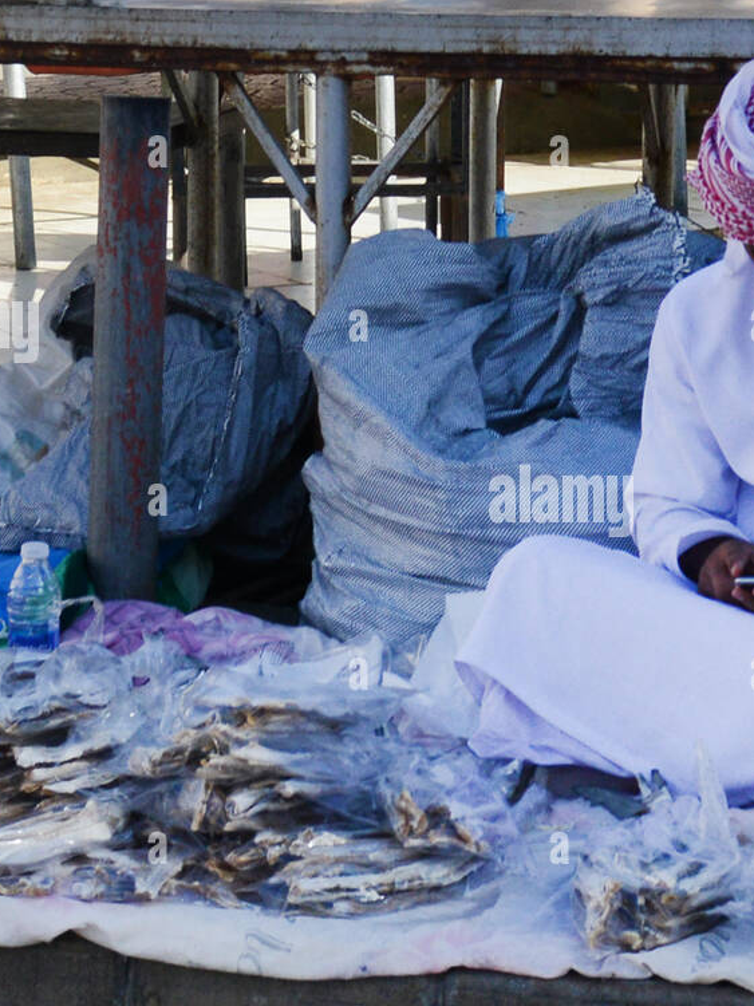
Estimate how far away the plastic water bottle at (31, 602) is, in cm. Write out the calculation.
Edges: (34, 541), (33, 650)
Actual size ≈ 18.4 cm
Apparent size = √((34 − 33)² + (650 − 541)²) = 109 px
Focal length ≈ 2180 px
Depth = focal length × actual size / apparent size = 2180 × 18.4 / 109 = 368.0 cm
